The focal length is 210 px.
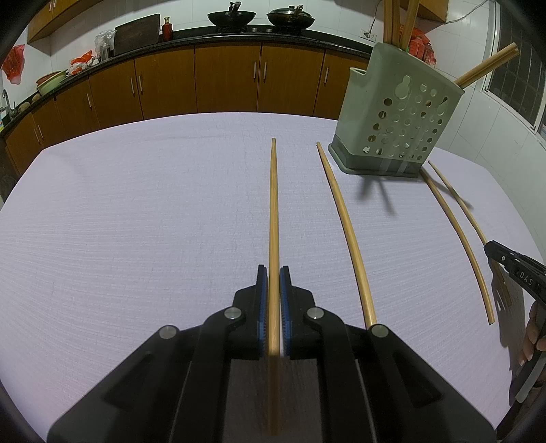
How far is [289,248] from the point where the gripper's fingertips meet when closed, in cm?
2.7

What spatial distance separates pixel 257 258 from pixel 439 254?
6.91 inches

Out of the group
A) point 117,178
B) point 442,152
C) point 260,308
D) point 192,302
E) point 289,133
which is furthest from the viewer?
point 442,152

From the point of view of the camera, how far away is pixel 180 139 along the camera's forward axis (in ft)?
0.763

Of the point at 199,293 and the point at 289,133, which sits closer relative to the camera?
the point at 199,293

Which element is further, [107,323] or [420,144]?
[420,144]

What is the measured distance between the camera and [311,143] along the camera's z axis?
24.8 centimetres

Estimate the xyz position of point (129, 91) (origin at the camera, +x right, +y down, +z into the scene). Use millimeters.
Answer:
(-903, -828, 893)

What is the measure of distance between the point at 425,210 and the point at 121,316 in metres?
0.301

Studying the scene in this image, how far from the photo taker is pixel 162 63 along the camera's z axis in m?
0.829

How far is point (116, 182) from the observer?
0.578ft

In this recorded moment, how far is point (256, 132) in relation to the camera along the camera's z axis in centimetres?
25.3

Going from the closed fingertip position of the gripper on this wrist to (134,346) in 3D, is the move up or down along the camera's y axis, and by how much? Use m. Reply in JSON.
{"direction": "down", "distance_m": 0.041}

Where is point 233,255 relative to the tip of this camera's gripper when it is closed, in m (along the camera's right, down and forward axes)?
(-0.026, -0.012, 0.010)

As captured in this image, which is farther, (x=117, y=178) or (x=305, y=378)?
(x=117, y=178)

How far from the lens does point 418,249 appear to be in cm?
15.8

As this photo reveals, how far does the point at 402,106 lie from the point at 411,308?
18.1cm

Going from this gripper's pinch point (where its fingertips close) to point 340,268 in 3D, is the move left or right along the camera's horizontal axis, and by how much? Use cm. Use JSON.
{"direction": "right", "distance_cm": 4.9}

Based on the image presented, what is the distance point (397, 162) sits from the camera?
0.699 feet

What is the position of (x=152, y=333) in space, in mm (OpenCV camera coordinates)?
(-73, 67, 99)

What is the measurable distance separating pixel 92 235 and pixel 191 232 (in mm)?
99

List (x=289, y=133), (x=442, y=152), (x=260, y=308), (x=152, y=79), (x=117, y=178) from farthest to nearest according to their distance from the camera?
(x=152, y=79) → (x=442, y=152) → (x=289, y=133) → (x=117, y=178) → (x=260, y=308)

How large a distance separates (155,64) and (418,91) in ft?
4.403

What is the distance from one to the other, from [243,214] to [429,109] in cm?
22.2

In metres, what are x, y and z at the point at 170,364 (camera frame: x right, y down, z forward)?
(-0.033, 0.046, 0.050)

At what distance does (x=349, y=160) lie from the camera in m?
0.207

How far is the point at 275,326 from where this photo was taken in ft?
0.359
